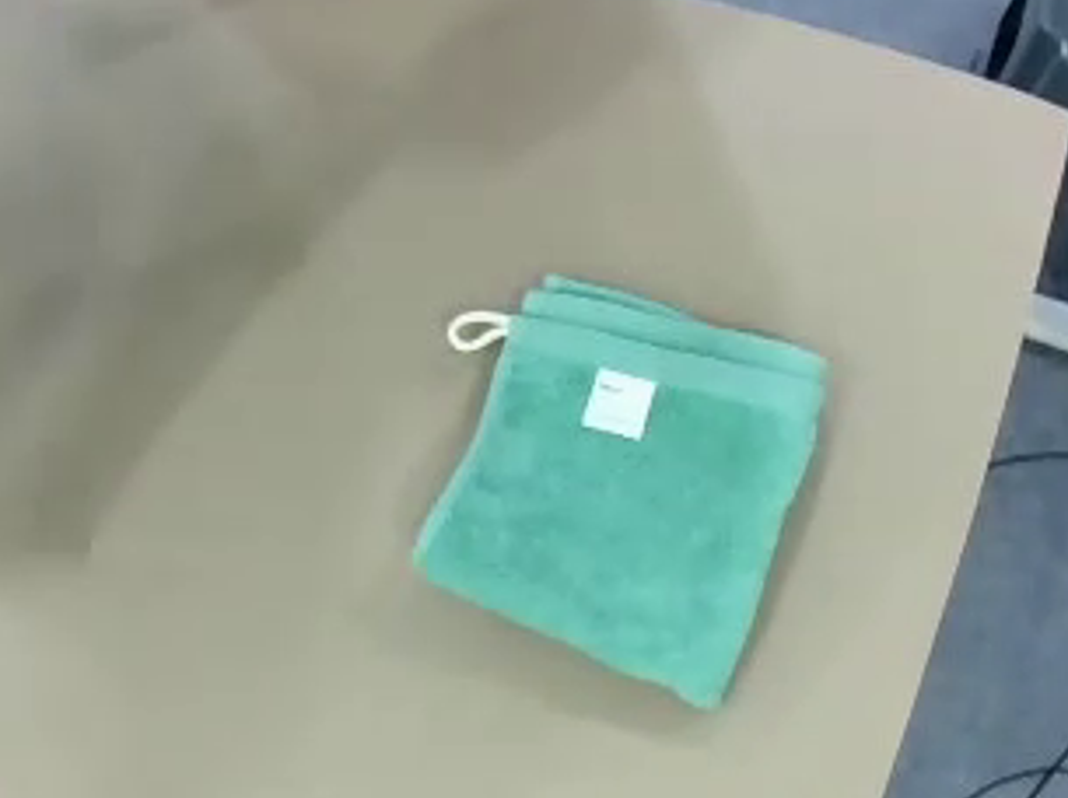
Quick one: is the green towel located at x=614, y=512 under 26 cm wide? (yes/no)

yes

